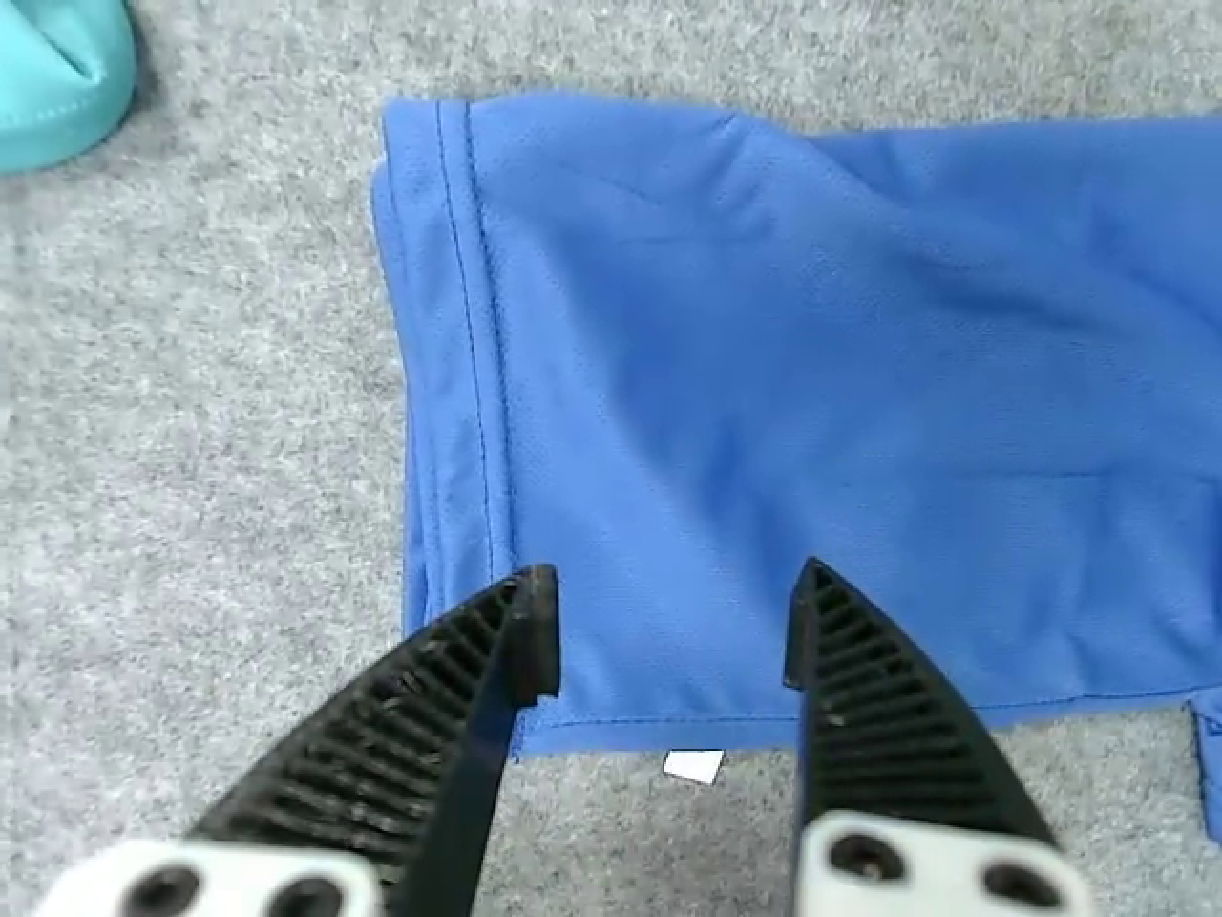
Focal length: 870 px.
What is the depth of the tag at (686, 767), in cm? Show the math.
Actual size ≈ 1.4 cm
Edge pixels: (663, 767), (718, 767)
Size in pixels = 718 − 663 = 55 px
Distance = focal length × actual size / size in pixels = 870 × 1.4 / 55 = 22.1 cm
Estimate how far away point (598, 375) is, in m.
0.207
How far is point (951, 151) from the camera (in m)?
0.205
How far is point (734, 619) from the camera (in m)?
0.218
